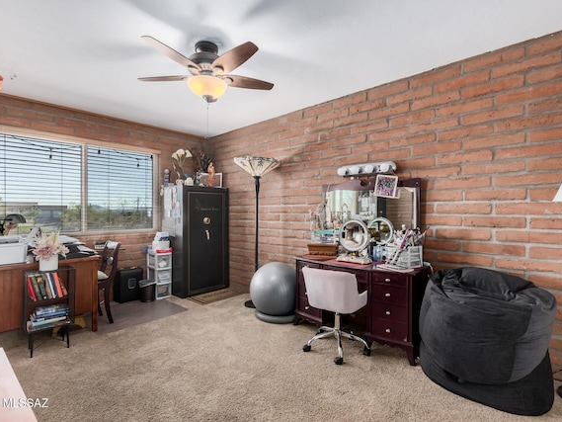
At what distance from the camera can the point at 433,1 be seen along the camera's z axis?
191cm

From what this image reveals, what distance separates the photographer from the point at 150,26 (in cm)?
215

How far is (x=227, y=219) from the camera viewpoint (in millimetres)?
4922

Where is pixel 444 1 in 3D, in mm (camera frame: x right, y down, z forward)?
(1014, -1296, 1910)

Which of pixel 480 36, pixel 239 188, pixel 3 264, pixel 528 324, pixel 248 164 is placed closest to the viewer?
pixel 528 324

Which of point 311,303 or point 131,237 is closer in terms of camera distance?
point 311,303

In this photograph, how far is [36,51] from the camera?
250 cm

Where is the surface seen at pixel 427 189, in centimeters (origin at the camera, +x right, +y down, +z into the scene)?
(137, -20, 289)

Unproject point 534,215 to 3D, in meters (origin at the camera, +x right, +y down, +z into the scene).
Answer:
(1.93, 0.04, 2.35)

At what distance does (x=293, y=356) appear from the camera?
261 cm

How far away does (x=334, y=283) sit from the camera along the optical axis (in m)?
2.48

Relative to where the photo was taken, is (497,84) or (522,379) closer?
(522,379)

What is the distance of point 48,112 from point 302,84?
3098 millimetres

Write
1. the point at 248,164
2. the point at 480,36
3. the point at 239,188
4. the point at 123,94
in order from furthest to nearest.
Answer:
1. the point at 239,188
2. the point at 248,164
3. the point at 123,94
4. the point at 480,36

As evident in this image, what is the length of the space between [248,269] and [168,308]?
49.2 inches

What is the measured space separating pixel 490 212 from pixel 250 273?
10.3 feet

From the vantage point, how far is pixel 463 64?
2.66 m

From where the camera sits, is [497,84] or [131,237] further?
[131,237]

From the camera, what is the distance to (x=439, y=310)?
2.12 metres

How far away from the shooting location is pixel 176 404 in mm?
1971

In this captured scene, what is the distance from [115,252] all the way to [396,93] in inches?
135

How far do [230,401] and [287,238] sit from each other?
2.33m

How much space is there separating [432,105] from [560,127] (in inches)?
37.4
